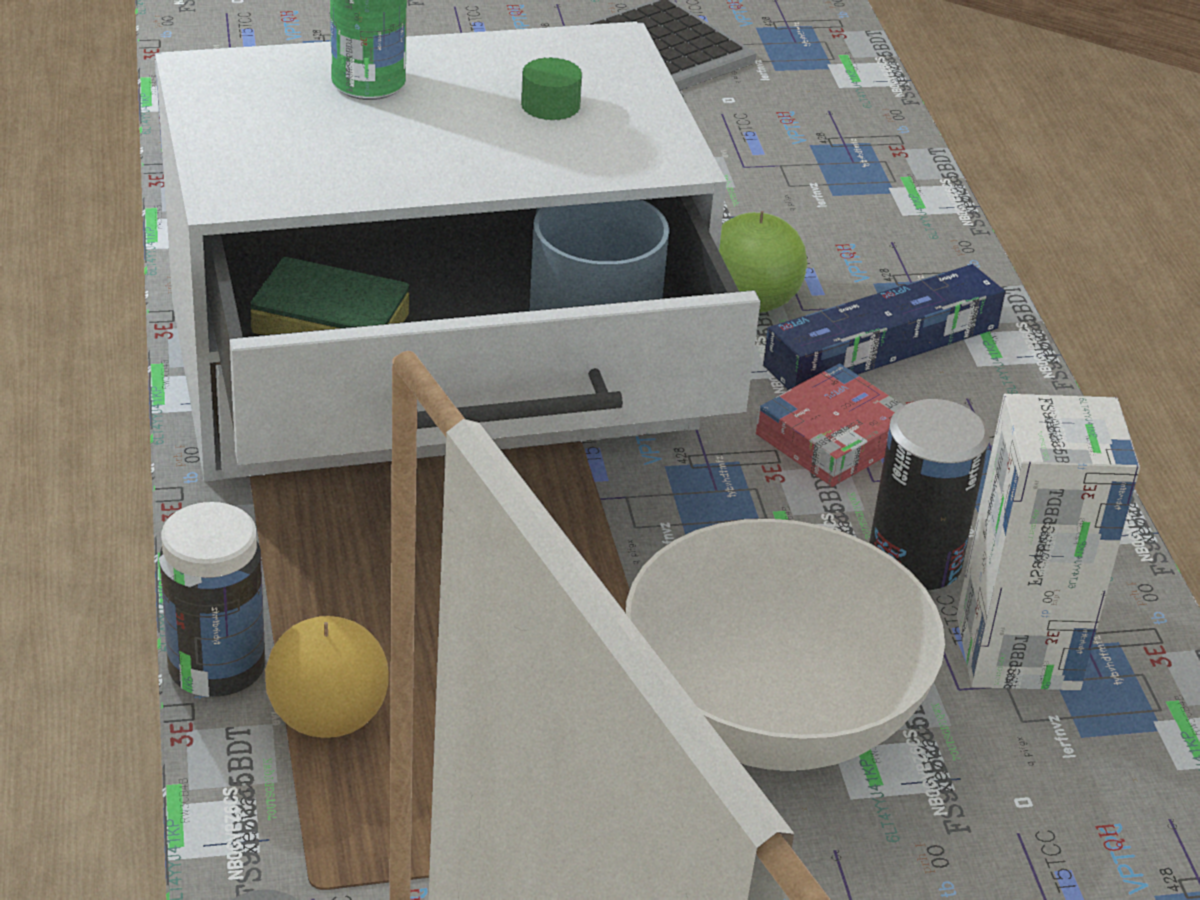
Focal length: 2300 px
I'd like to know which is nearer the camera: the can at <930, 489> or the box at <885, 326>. The can.
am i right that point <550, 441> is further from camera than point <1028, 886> Yes.
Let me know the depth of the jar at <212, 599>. 140 centimeters.
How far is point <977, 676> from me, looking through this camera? 150 centimeters.
